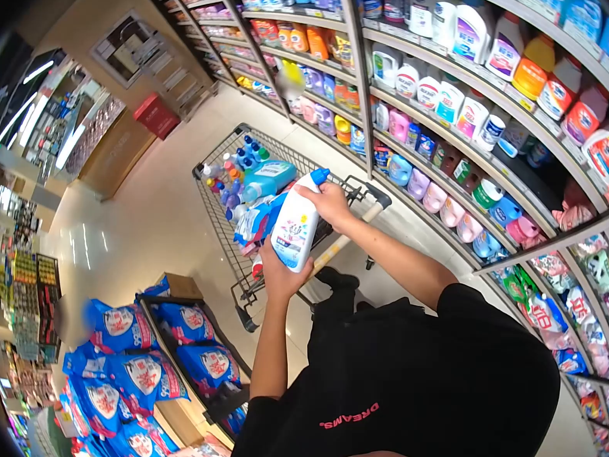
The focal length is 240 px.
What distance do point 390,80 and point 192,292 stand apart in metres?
1.810

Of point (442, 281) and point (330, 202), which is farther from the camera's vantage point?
point (330, 202)

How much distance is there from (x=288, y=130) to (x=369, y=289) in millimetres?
1559

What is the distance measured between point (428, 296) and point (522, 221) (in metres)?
0.808

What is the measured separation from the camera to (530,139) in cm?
52.3

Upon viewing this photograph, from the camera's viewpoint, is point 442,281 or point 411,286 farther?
point 411,286

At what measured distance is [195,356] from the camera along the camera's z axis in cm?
119.2

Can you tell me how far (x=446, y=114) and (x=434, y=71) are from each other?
173 millimetres

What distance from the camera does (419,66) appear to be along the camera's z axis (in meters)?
0.654

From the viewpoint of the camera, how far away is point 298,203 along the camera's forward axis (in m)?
0.507

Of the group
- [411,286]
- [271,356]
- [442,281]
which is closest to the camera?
[442,281]

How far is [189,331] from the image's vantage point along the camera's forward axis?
128.4cm

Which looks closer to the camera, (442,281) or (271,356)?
(442,281)

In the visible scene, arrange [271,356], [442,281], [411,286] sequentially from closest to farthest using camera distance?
[442,281]
[411,286]
[271,356]

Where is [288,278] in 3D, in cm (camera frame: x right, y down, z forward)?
(-3.7, 11.2, 53.4)

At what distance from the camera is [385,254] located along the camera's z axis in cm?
41.8

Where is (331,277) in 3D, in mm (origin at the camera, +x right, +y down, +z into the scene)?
(162, 298, 1432)

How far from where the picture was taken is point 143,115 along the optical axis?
2.175m

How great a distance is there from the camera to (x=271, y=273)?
540mm

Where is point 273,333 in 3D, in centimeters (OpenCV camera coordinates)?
(-7.0, 23.0, 49.0)

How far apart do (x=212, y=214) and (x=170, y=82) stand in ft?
7.494

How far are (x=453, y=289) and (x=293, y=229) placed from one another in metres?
0.349

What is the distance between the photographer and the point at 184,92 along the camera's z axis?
224.8 centimetres
